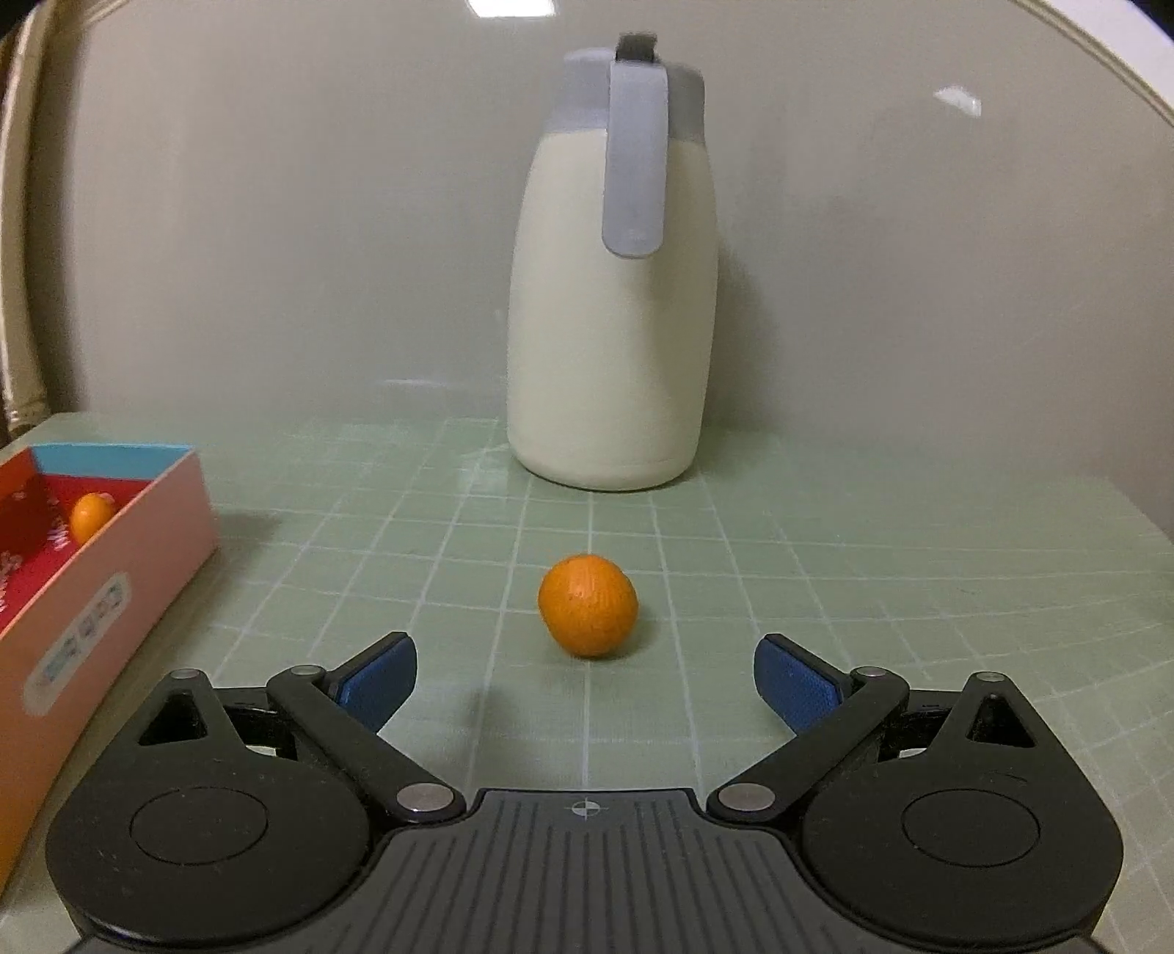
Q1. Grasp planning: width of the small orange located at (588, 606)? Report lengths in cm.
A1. 3.4

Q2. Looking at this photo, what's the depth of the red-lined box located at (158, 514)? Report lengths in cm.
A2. 19.0

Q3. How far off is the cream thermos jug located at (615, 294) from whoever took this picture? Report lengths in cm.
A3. 26.3

